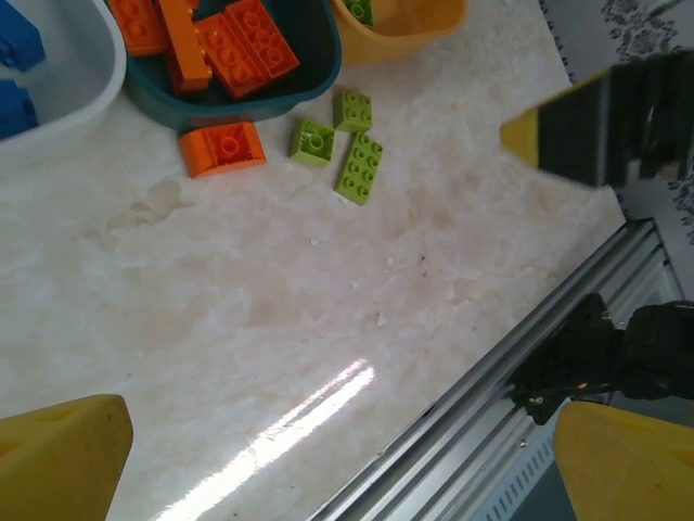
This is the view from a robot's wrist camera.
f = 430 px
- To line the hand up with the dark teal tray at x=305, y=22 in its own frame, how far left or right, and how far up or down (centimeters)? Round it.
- Go 3 centimeters left and 10 centimeters up.
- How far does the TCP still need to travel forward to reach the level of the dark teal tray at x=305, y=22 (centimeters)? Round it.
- Approx. 33 centimeters.
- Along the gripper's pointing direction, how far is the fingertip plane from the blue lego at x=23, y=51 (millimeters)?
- About 224 millimeters, forward only.
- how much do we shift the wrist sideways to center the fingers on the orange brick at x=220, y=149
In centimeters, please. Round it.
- Best guess: 9 centimeters left.
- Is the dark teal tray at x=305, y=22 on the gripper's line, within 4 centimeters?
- No.
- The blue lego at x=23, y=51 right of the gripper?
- No.
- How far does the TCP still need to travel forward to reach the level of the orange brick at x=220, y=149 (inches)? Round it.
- The orange brick at x=220, y=149: 10 inches.
